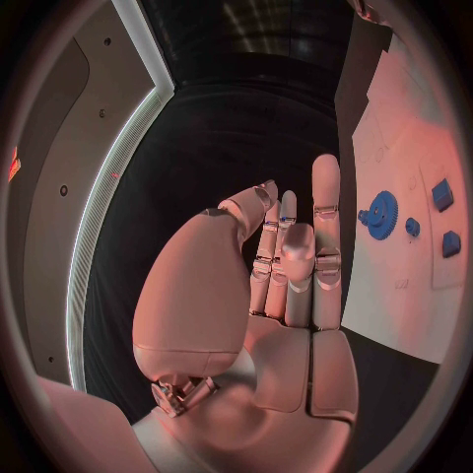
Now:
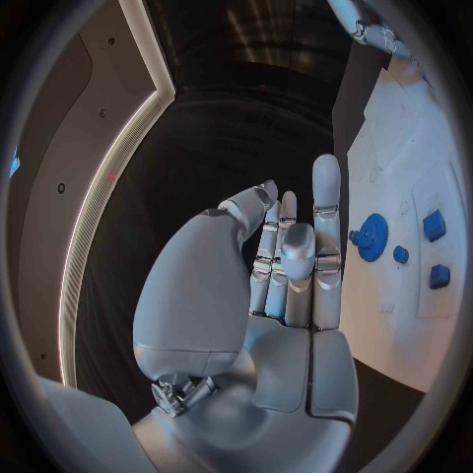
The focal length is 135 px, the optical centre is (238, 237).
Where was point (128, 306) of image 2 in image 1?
[135, 304]
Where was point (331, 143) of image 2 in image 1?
[335, 128]
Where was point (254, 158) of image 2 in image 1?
[257, 147]
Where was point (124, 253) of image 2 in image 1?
[129, 251]
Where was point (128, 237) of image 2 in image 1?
[133, 235]
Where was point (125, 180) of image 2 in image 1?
[128, 179]
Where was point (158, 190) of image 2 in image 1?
[161, 186]
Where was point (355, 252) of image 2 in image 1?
[365, 232]
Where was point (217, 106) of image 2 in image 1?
[217, 99]
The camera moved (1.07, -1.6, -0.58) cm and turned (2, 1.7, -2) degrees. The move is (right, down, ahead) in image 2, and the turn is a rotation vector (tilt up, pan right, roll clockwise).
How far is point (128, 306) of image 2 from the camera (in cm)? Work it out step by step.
In image 1: (135, 304)
Lens distortion: too large to triangulate
Depth by eye ≈ 66.1 cm
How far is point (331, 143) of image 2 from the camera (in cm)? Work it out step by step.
In image 1: (335, 128)
Lens distortion: too large to triangulate
Depth by eye ≈ 65.8 cm
